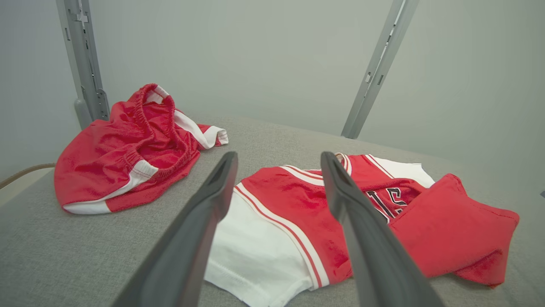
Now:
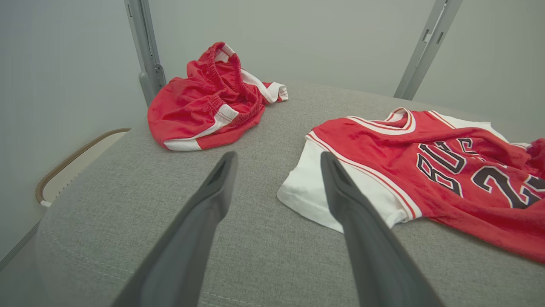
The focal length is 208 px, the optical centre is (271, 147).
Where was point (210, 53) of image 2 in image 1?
[139, 95]
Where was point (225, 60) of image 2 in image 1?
[158, 101]
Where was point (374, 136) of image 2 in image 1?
[307, 187]
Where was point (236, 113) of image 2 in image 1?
[156, 170]
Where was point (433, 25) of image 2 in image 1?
[374, 67]
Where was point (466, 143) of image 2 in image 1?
[394, 193]
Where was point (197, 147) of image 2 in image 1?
[106, 210]
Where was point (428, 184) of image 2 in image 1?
hidden
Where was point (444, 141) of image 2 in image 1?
[375, 191]
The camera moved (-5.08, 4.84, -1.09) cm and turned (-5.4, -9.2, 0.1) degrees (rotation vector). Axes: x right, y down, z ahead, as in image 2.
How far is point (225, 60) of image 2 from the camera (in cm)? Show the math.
Same point in image 1: (158, 101)
Lens distortion: small
Corrected for the turn = (158, 101) rotated by (5.4, 9.2, -0.1) degrees = (196, 84)
Parallax in x = 196 − 225 = -29 px
Pixels from centre = 196 − 271 = -75 px
Depth = (focal length × move right − pixels from centre × move ahead) / parallax = (208 × (-5.08) − (-75) × (-1.09)) / (-29) = (-1056.64 − 81.75) / (-29) = -1138.39 / (-29) = 39.3 cm
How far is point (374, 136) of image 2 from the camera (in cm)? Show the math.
Same point in image 1: (307, 187)
Lens distortion: small
Corrected for the turn = (307, 187) rotated by (5.4, 9.2, -0.1) degrees = (342, 168)
Parallax in x = 342 − 374 = -32 px
Pixels from centre = 342 − 271 = 71 px
Depth = (focal length × move right − pixels from centre × move ahead) / parallax = (208 × (-5.08) − 71 × (-1.09)) / (-32) = (-1056.64 − (-77.39)) / (-32) = -979.25 / (-32) = 30.6 cm
